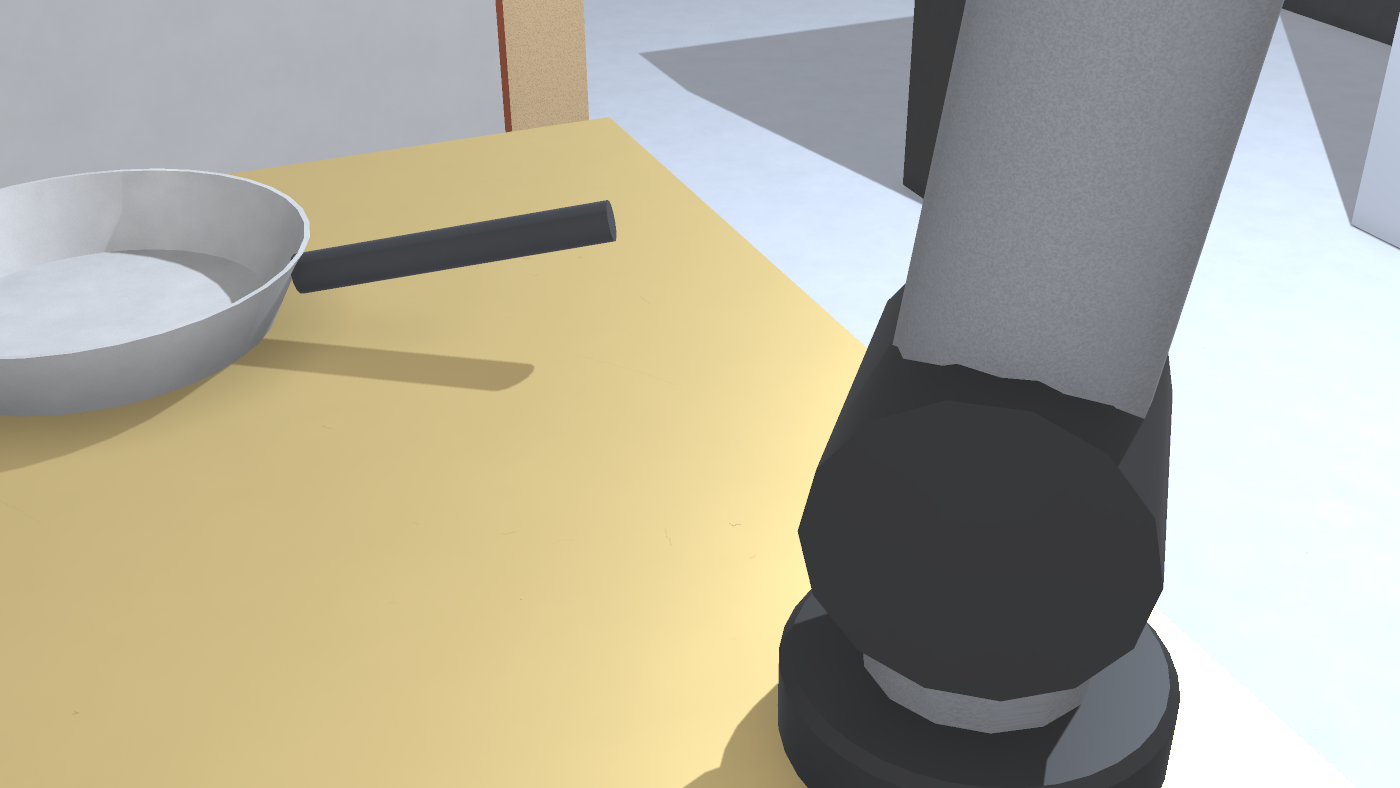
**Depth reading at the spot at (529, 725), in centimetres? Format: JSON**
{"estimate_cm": 54}

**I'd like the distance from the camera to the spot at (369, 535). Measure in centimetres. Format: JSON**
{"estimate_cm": 64}

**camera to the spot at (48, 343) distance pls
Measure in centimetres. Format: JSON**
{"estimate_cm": 79}

